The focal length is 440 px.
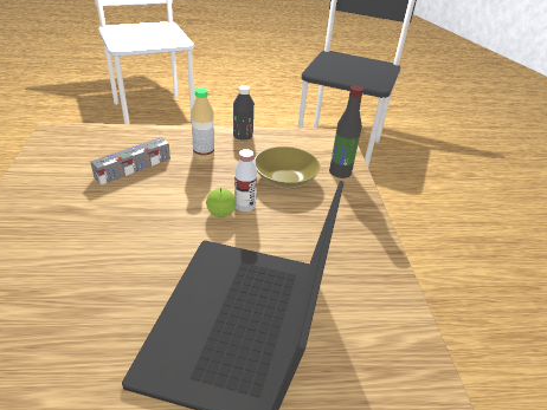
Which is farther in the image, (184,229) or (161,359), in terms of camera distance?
(184,229)

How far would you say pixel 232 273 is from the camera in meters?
0.85

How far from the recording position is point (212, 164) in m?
1.17

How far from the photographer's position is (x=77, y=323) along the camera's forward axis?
2.462 feet

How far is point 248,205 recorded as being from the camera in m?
1.01

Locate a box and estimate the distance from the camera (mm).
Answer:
(130, 161), 1089 mm

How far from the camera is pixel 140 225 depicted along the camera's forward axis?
37.81 inches

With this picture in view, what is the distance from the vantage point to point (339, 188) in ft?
2.41

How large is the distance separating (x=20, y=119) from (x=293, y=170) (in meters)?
2.10

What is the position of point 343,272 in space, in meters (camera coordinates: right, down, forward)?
(0.142, 0.136, 0.889)

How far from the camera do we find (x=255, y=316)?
772 mm

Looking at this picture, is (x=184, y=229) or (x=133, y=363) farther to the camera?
(x=184, y=229)

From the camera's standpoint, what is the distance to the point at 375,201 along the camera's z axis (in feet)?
3.57

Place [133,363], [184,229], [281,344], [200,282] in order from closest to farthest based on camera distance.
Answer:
[133,363]
[281,344]
[200,282]
[184,229]

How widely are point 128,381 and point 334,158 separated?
71.9 centimetres

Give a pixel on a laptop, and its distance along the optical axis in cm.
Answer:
(233, 331), 74.4 cm

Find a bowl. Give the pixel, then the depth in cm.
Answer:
(287, 167), 117.2 cm

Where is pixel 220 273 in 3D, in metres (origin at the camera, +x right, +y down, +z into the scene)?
(-0.101, 0.132, 0.848)

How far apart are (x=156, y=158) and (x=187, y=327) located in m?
0.54

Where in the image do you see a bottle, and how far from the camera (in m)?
(347,136), 1.084 m

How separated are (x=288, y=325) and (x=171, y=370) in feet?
0.68
